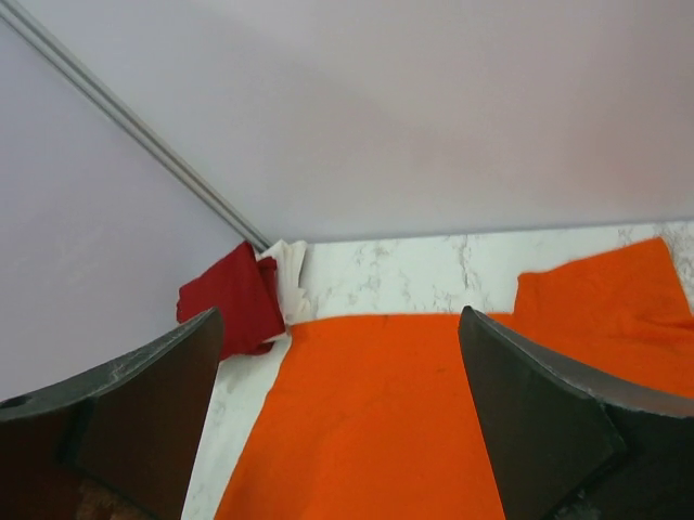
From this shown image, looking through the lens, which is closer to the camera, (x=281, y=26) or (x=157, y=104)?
(x=281, y=26)

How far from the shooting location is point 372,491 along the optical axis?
503 millimetres

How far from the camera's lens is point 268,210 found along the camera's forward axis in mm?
880

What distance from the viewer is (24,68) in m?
0.683

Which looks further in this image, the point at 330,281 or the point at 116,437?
the point at 330,281

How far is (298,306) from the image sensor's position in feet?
2.557

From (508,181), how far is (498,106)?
4.60 inches

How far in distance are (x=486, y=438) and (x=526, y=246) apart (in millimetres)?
519

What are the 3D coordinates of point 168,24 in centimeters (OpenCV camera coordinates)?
(-23.7, -31.8, 56.3)

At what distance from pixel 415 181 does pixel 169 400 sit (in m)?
0.562

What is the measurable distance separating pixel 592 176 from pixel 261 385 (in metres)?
0.585

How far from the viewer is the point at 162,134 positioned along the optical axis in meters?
0.801

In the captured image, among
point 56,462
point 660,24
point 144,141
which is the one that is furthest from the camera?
point 144,141

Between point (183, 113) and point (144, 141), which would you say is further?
point (144, 141)

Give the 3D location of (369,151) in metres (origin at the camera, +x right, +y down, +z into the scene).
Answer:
(0.035, -0.159, 0.612)

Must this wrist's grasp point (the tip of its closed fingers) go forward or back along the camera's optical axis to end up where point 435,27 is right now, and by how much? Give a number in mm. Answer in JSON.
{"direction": "forward", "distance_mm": 274}

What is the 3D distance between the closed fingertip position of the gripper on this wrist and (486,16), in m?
0.376

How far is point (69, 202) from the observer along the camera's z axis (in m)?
0.730

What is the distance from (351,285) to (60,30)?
24.54 inches

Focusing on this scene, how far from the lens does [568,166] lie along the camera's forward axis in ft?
1.622

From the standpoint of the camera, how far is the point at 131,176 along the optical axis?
80.6 centimetres

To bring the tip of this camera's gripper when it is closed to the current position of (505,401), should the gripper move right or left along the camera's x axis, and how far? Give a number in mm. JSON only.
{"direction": "right", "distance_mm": 43}

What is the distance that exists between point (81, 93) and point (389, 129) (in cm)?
56.9

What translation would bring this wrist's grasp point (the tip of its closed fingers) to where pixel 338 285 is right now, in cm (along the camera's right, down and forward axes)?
(-0.9, 2.3, 62.2)

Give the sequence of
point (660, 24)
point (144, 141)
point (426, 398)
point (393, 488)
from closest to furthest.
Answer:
point (660, 24) < point (393, 488) < point (426, 398) < point (144, 141)

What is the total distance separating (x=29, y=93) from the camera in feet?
2.256

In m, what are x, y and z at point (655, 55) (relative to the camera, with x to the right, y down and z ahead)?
(0.271, -0.179, 0.366)
